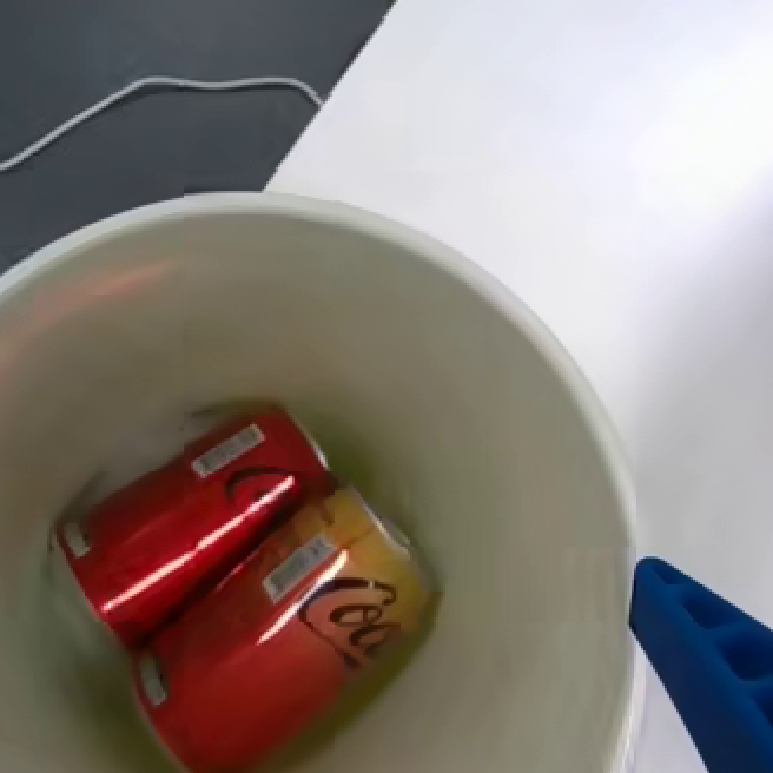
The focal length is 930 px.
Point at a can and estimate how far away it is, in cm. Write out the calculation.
Location: (283, 637)
Edge pixels: (163, 741), (397, 536)
Size in pixels = sqrt((397 - 163)**2 + (741 - 536)**2) = 311 px
Actual size ~ 11.3 cm
Distance from the camera = focal length * actual size / size in pixels = 930 * 11.3 / 311 = 33.8 cm
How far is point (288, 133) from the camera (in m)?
1.42
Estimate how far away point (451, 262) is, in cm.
25.1
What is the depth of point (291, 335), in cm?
34.9
